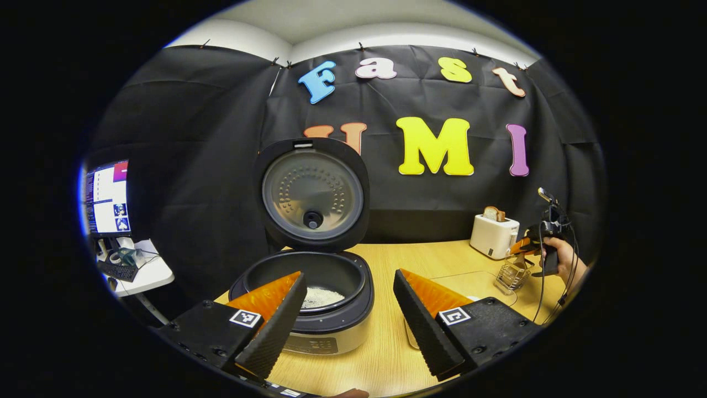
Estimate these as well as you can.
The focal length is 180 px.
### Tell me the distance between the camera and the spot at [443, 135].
61.9cm

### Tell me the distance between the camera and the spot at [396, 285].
12.9cm

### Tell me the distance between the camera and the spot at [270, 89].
81.4cm

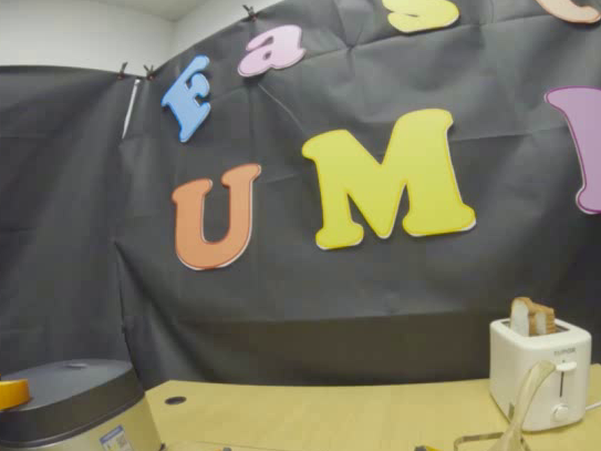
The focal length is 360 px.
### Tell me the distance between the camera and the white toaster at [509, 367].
46.6cm

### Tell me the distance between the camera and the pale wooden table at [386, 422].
52.5cm

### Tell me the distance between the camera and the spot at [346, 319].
75.2cm

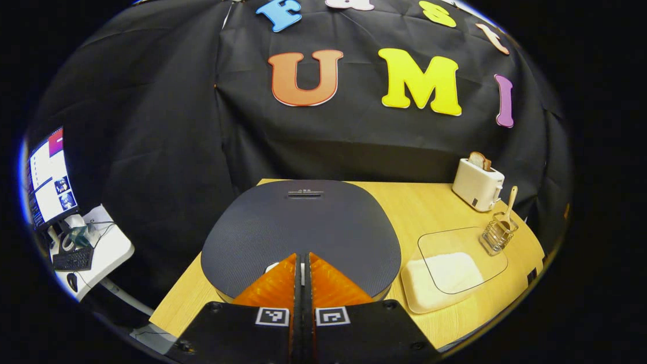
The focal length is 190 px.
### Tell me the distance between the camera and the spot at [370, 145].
65.5cm

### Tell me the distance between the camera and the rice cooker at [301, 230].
17.5cm

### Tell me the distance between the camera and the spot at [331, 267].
11.7cm

